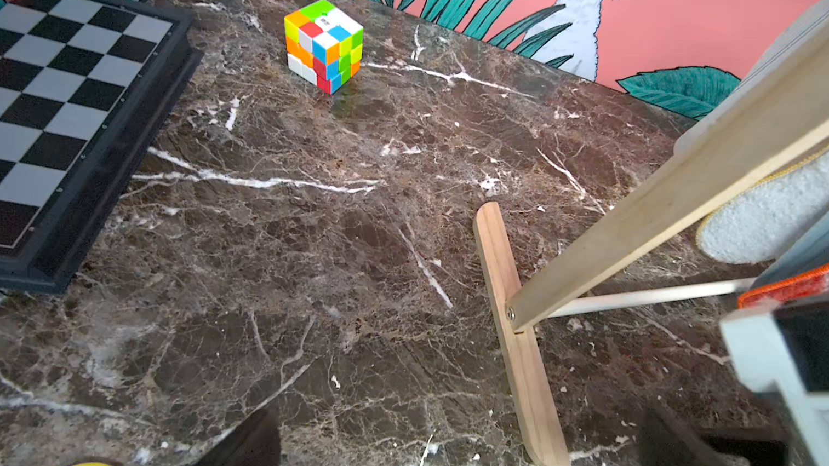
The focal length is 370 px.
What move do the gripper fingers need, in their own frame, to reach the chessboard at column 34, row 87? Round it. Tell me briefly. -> Roughly 31 centimetres left, 5 centimetres up and 22 centimetres forward.
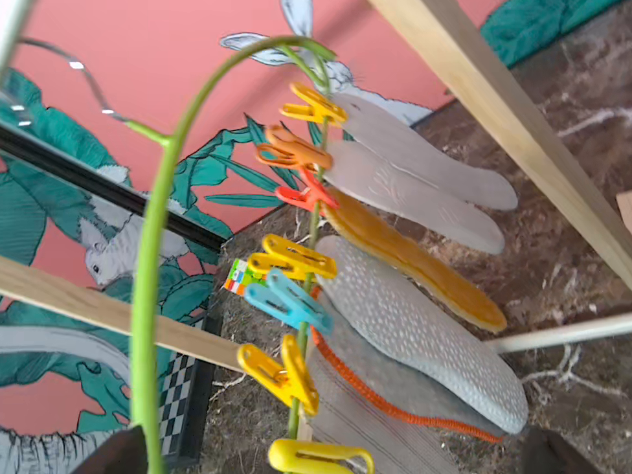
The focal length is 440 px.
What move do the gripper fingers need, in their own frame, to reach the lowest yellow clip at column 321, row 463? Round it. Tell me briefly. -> Roughly 0 centimetres left, 11 centimetres down and 7 centimetres forward.
